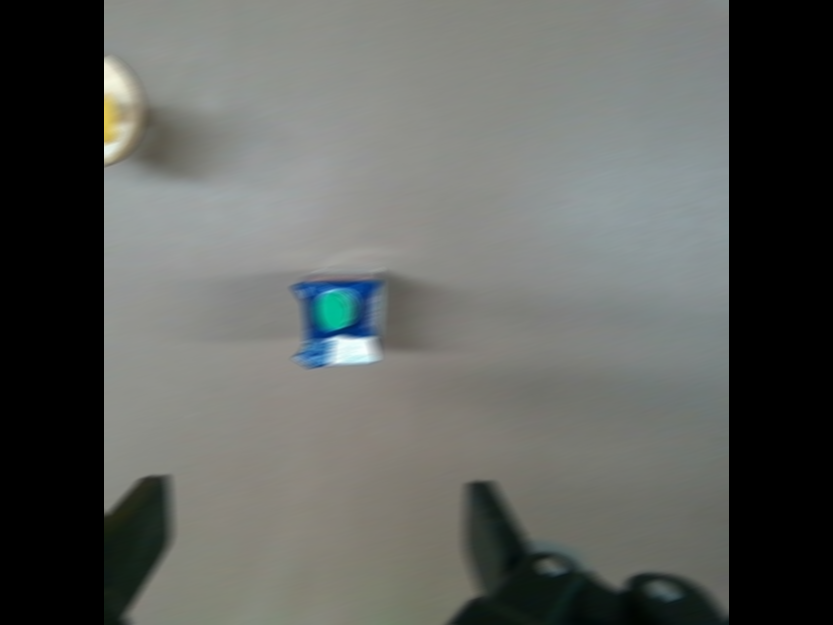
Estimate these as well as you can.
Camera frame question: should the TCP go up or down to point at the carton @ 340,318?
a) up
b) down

a) up

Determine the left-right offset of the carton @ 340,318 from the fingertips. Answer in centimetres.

Right 0.2 cm

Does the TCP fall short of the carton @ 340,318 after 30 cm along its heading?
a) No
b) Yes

a) No

